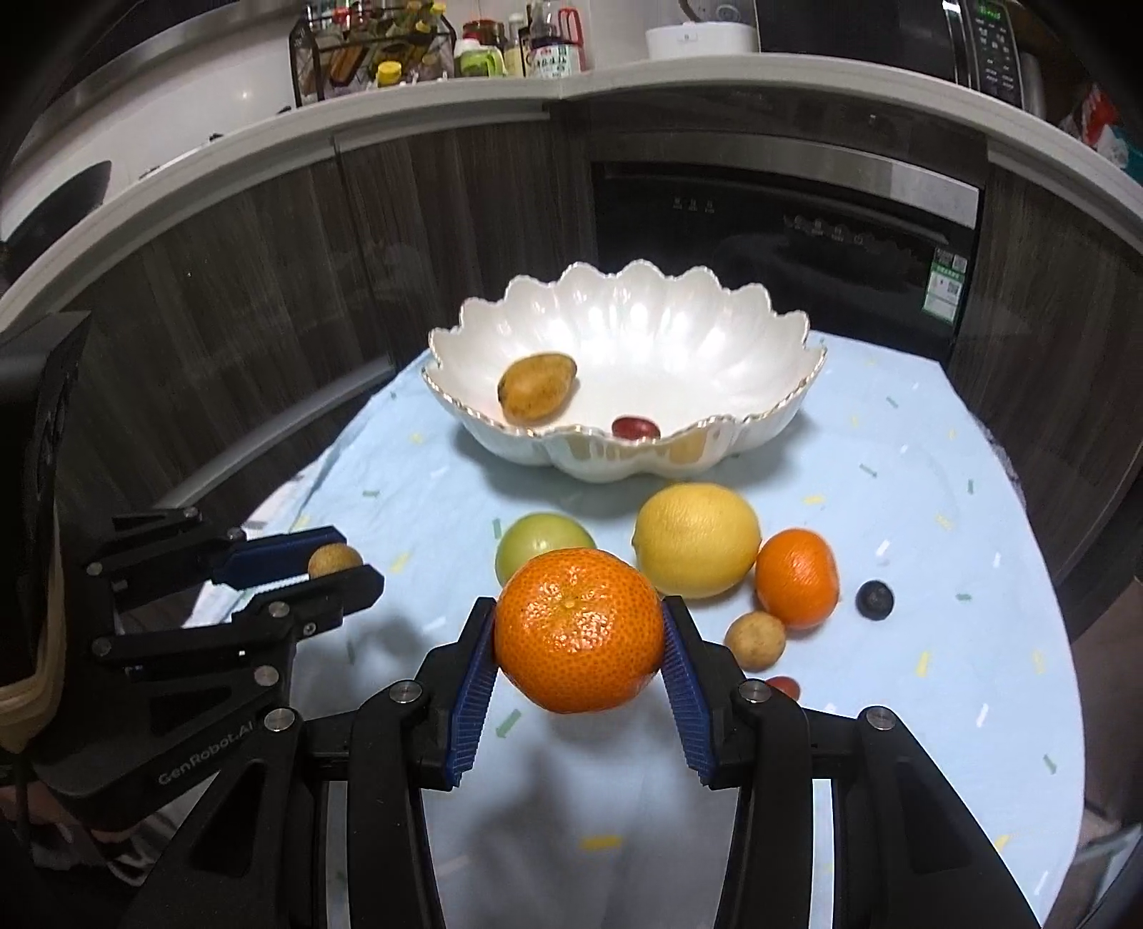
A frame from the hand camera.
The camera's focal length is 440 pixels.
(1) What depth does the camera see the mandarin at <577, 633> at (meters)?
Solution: 0.092 m
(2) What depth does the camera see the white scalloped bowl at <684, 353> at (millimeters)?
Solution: 366 mm
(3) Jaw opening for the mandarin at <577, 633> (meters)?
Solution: 0.040 m
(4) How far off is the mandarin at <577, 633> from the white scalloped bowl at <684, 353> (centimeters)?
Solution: 32.8 cm
